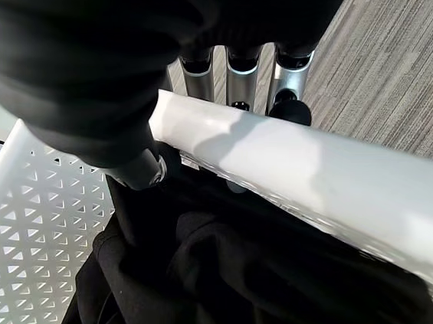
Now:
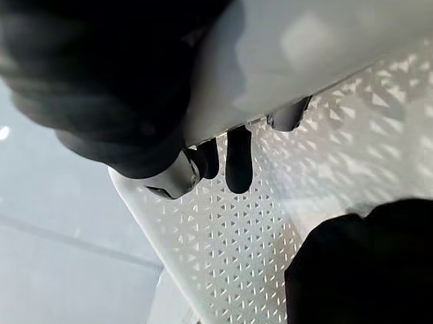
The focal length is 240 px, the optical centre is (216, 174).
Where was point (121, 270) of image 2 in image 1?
out of view
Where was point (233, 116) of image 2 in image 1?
moved
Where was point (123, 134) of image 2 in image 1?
on the gripper
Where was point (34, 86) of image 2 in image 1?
on the gripper
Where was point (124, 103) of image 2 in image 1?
on the gripper
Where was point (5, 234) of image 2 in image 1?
out of view
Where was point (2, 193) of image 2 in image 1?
out of view
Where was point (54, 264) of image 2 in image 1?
out of view
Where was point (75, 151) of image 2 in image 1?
on the gripper
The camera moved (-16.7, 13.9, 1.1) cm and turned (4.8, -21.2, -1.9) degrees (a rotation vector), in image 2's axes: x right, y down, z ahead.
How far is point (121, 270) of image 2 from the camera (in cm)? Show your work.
Same point in image 1: out of view, so can't triangulate
Depth ≈ 96.5 cm
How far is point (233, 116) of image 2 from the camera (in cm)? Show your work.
Same point in image 1: it moved, so can't triangulate
Depth ≈ 8.3 cm
